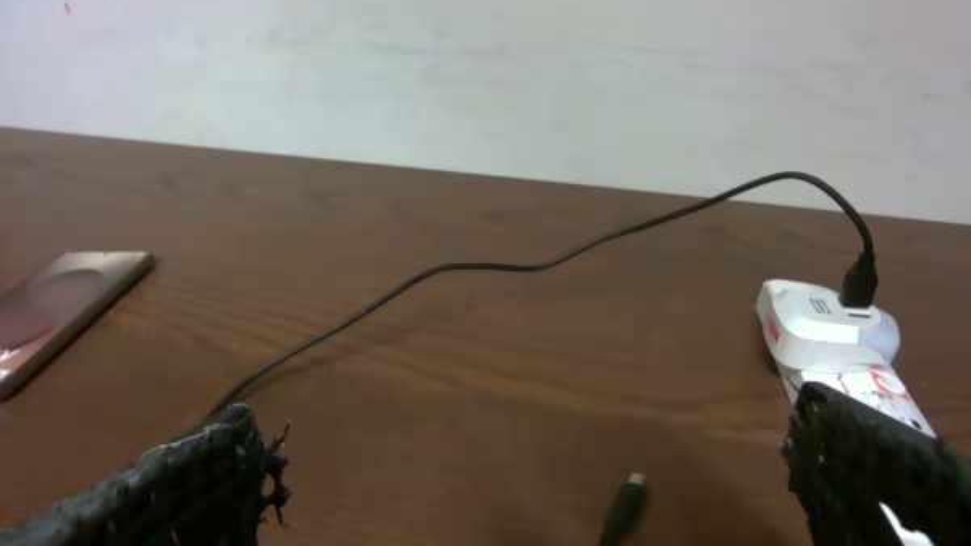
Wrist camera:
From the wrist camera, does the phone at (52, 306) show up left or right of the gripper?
left
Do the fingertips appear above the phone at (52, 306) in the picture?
no
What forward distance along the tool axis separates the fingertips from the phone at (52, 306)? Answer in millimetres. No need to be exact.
255
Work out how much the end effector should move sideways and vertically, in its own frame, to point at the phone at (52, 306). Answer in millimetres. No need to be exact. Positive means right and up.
[-338, -122]
